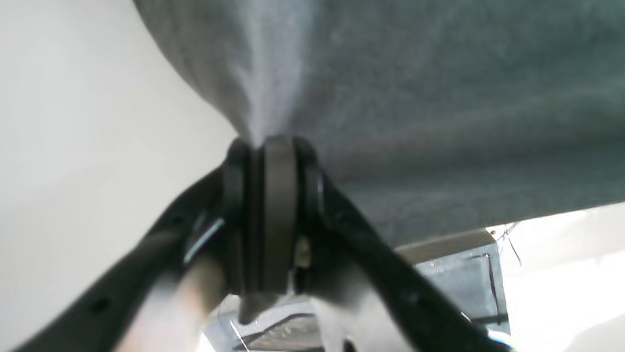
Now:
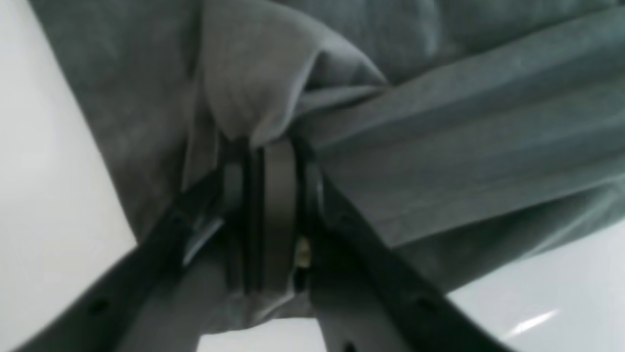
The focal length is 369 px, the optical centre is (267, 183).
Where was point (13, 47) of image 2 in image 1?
out of view
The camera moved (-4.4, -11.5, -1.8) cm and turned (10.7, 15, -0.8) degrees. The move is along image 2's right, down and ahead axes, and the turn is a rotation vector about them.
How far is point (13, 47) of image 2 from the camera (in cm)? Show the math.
In image 1: out of view, so can't triangulate
Depth by eye ≈ 10.4 cm
